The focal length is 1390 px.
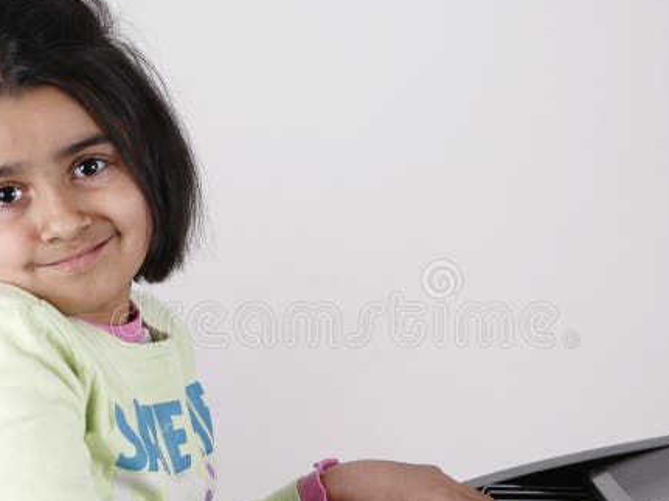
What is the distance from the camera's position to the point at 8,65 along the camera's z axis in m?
1.30

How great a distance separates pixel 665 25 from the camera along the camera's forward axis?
237 centimetres

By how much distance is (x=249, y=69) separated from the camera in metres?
2.37

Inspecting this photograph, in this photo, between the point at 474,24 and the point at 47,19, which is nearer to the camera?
the point at 47,19

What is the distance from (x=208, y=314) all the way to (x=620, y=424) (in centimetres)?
76

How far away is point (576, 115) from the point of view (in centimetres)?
239

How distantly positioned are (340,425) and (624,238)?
1.95ft

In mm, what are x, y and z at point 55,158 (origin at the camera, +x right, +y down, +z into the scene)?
(-259, -85, 1297)

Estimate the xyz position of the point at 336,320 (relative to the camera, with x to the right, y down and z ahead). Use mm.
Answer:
(3, 121, 2400)

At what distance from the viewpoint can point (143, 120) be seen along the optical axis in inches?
54.6

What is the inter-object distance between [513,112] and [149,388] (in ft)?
3.93

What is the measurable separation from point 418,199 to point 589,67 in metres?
0.37

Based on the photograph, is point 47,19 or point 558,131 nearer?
point 47,19

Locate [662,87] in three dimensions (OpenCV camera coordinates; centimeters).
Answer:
(56, -28, 238)

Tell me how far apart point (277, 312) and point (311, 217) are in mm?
173

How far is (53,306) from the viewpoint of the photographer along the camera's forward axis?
132cm

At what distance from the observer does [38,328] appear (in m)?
1.23

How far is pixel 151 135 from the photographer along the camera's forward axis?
141 centimetres

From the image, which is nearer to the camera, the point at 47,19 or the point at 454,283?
the point at 47,19

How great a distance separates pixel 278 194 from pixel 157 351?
1.00 meters

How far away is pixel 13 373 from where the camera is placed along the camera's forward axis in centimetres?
117
